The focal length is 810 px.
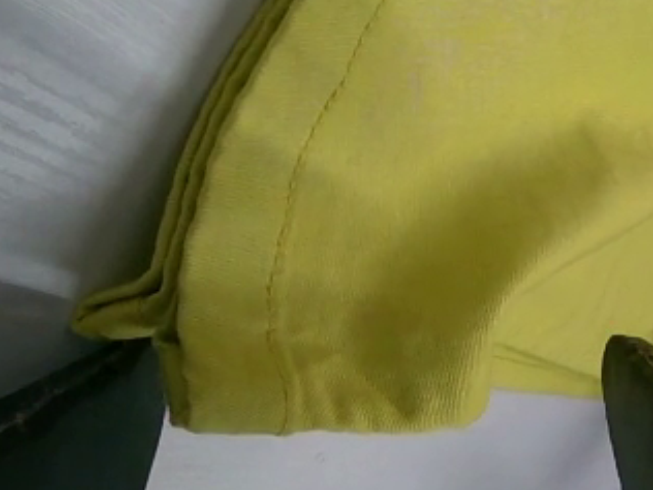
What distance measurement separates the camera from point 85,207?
0.127m

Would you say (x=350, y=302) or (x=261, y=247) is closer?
(x=261, y=247)

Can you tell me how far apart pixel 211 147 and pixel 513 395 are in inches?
10.08

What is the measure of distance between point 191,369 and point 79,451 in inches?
1.14

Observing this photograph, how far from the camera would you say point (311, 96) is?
0.138m

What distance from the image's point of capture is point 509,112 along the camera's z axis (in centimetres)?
18.6

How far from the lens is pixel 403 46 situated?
148 millimetres

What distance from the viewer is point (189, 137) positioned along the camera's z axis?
5.23 inches

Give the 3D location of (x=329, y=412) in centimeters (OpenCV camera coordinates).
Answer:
(0.1, 3.5, 17.1)

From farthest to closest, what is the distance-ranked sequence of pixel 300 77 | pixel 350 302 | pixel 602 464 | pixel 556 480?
1. pixel 602 464
2. pixel 556 480
3. pixel 350 302
4. pixel 300 77

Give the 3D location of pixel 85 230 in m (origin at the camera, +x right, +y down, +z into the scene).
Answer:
(-0.037, -0.002, 0.130)

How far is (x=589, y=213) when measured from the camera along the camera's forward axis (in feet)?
0.709

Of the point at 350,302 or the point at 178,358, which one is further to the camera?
the point at 350,302

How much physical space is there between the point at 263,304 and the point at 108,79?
0.053 metres

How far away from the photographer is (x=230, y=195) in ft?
0.448

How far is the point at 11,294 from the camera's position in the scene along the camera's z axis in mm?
128

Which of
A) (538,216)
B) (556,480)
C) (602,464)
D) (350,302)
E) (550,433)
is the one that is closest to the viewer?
(350,302)

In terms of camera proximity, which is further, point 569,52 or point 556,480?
point 556,480

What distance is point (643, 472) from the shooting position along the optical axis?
0.119 metres

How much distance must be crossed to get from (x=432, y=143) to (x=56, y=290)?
0.080 m

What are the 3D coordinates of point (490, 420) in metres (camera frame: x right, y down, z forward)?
(0.072, 0.077, 0.349)

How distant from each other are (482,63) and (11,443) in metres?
0.116
